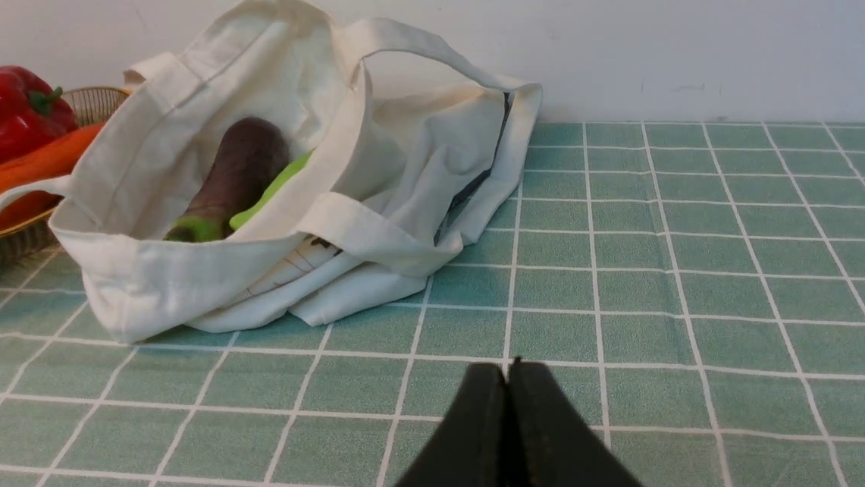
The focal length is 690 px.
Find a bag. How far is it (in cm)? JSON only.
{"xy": [174, 275], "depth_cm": 33.8}
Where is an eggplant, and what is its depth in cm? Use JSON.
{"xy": [239, 166], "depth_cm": 42.4}
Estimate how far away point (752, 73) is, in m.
0.550
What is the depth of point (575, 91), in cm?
57.2
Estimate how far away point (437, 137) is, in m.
0.439
